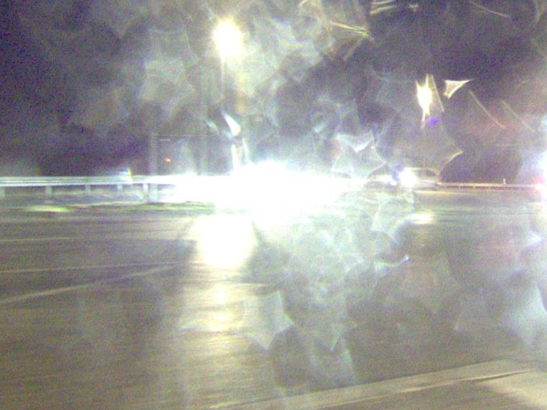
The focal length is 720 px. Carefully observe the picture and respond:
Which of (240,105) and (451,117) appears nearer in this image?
(240,105)

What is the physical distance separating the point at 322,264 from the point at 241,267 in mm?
1040

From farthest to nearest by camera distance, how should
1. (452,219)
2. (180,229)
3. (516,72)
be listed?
(516,72)
(452,219)
(180,229)

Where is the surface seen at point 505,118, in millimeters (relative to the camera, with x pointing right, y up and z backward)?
(11069, 3912, -33135)

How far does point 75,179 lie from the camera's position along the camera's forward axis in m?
26.3

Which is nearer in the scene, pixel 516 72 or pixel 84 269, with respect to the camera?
pixel 84 269

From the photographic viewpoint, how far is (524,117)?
1295 inches

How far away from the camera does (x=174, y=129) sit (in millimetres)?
18998

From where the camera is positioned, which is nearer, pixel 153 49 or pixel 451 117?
pixel 153 49

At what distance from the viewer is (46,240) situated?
439 inches

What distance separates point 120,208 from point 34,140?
1908 cm

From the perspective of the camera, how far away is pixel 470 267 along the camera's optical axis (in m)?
9.07

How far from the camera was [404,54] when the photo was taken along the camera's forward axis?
2380 centimetres

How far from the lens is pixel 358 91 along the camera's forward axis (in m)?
24.0

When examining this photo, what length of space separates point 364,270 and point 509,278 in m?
1.72

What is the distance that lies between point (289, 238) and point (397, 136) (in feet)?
44.1

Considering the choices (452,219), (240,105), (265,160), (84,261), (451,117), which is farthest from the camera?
(265,160)

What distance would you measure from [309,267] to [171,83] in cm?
1105

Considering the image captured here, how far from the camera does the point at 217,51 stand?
62.0ft

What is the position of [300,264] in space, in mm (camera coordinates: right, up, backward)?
(349, -718, -9138)

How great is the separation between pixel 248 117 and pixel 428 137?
825 cm

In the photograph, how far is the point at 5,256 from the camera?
9460 millimetres

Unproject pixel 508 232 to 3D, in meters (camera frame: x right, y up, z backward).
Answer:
(4.36, -0.49, -12.99)
